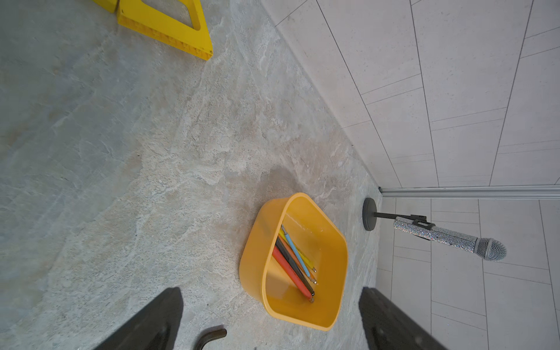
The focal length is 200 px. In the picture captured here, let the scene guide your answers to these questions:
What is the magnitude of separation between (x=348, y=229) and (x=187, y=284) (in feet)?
1.570

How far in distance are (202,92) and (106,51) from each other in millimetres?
93

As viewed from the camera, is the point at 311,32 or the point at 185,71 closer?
the point at 185,71

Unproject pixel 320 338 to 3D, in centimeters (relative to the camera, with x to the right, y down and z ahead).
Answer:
(11.1, 32.9, 44.2)

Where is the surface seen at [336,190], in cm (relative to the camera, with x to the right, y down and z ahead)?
(17.4, 1.7, 53.1)

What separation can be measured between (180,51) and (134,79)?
0.219ft

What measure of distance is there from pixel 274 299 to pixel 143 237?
22.7cm

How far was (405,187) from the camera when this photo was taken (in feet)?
2.652

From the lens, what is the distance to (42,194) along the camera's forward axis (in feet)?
0.487

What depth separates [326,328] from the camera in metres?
0.327

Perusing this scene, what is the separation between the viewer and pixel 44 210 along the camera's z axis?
14.8 cm

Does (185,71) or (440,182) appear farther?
(440,182)

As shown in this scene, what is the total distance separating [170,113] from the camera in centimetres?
21.9

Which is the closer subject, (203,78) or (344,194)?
(203,78)

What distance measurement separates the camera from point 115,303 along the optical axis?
0.584 ft

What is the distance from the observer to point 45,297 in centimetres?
14.7

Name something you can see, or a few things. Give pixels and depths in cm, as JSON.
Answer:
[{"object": "yellow-orange storage box", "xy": [253, 257], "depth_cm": 25.6}, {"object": "round black stand", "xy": [369, 215], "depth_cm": 68.5}, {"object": "yellow triangular bracket", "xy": [169, 26], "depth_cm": 20.8}]

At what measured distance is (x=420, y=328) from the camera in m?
0.068
